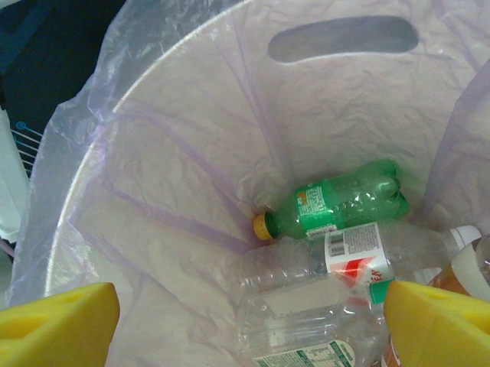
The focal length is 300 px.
**Question:** Suppose you trimmed away the left half of the picture. Would most of the green bottle located at column 363, row 196 remain?
Options: no | yes
**Answer:** yes

**Question:** Would a small move of the gripper to the camera's right take it farther from the green bottle located at column 363, row 196?
Options: yes | no
**Answer:** no

